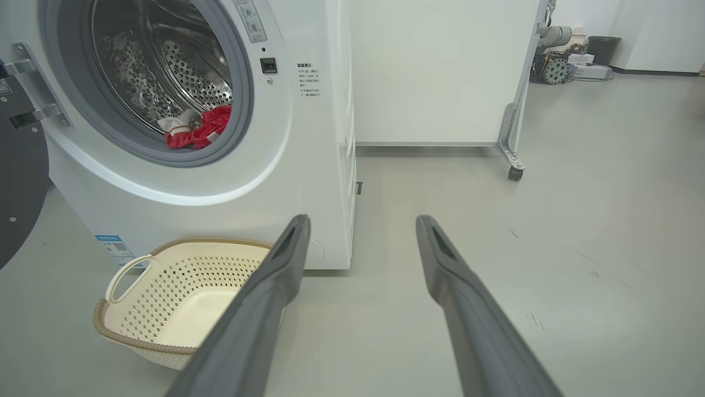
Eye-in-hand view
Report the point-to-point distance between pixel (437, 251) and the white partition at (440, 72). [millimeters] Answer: 999 mm
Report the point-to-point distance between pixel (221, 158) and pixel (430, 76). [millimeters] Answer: 770 mm
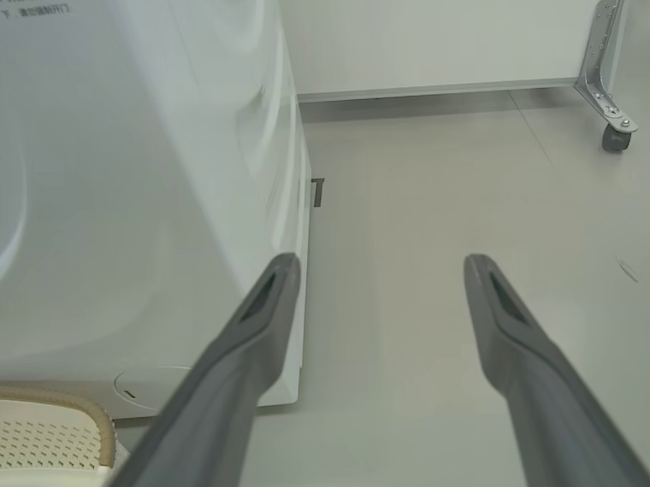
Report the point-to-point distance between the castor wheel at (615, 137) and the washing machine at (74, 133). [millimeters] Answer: 826 mm
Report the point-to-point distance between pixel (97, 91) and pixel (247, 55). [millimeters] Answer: 217 mm
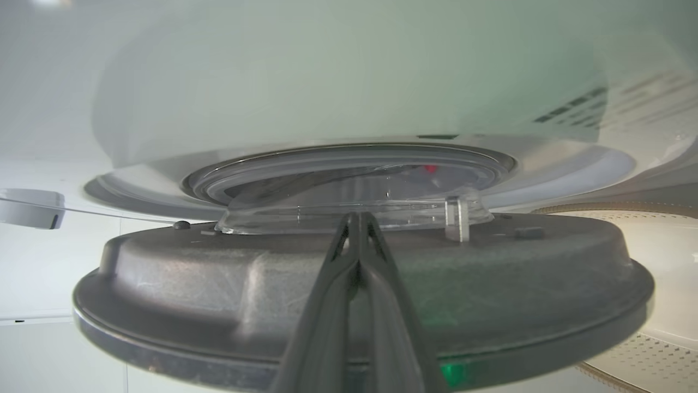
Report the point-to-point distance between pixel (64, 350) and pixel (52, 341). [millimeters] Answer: 43 mm
